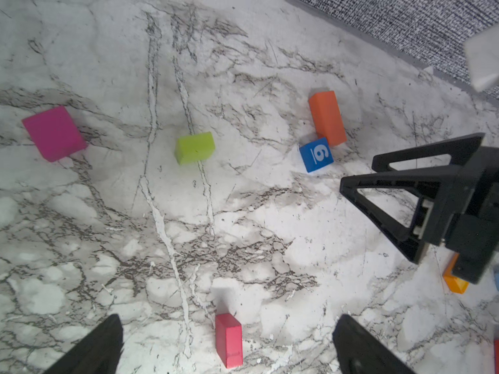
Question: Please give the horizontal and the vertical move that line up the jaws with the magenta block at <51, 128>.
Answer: Lining up the fingers on the magenta block at <51, 128> means moving them 0.133m left and 0.059m up.

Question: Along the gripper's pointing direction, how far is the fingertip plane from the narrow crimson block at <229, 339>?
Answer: Along where the gripper points, the separation between its tips and the narrow crimson block at <229, 339> is 0.053m.

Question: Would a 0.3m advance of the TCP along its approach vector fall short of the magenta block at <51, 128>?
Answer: no

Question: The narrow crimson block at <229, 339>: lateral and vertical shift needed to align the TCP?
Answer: You point straight at the narrow crimson block at <229, 339> after moving 0.002m right and 0.088m down.

